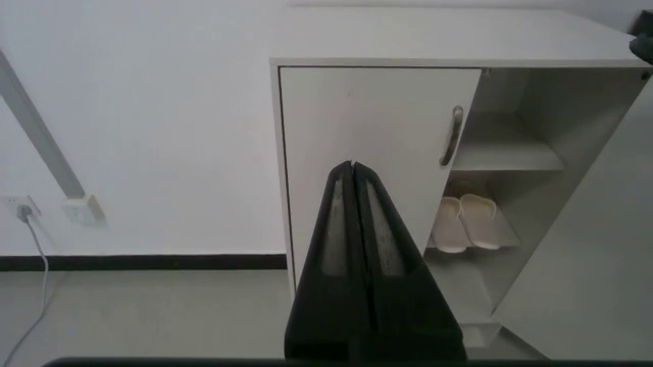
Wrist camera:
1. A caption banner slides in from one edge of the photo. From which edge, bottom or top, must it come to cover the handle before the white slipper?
top
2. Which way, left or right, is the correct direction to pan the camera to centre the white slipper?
right
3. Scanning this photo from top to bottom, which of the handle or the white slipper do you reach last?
the white slipper
